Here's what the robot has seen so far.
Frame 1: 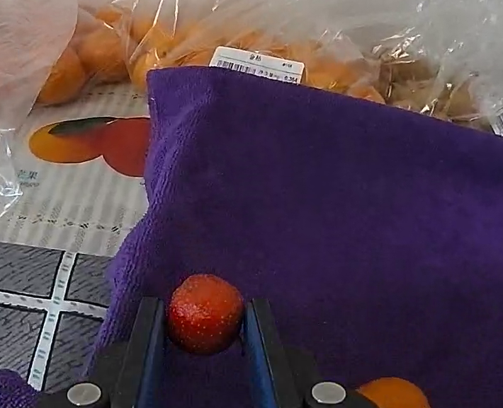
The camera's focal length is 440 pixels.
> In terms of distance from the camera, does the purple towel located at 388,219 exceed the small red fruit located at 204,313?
Yep
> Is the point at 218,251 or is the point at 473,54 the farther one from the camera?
The point at 473,54
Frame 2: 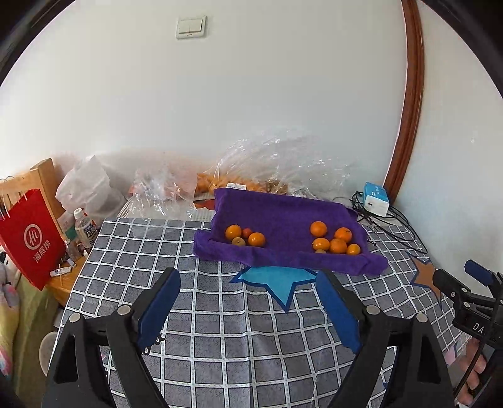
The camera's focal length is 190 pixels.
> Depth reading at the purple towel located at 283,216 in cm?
48.7 centimeters
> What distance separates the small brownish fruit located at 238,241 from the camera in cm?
36.6 centimeters
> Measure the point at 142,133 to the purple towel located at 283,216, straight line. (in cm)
52.1 centimeters
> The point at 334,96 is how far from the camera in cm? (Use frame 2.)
49.0 centimeters
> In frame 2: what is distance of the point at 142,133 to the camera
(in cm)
52.3 centimeters
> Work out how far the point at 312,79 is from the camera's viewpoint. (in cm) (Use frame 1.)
25.0 centimeters
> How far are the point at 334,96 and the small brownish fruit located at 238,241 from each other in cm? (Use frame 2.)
54.5 centimeters
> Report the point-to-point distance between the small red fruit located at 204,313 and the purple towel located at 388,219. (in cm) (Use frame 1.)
13.3 centimeters
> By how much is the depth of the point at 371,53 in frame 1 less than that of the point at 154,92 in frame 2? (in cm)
17.1 centimeters
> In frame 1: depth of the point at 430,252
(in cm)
20.1 centimeters
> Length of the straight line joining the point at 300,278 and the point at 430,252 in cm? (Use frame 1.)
7.2 centimeters
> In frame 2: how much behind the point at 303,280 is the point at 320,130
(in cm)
22.3 centimeters
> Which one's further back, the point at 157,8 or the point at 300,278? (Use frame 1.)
The point at 157,8
